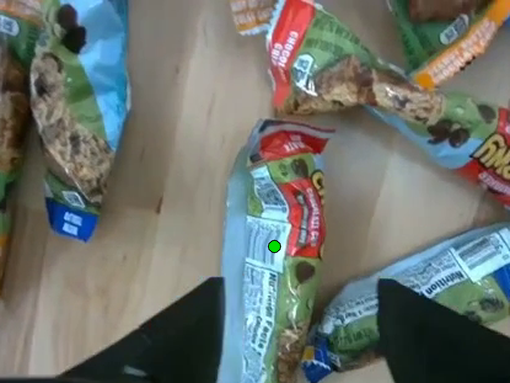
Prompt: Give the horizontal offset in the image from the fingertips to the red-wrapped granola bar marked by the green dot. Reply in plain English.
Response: Something like 0.7 cm to the left.

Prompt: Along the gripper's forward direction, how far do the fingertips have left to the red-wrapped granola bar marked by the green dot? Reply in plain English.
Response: 4.0 cm or so.

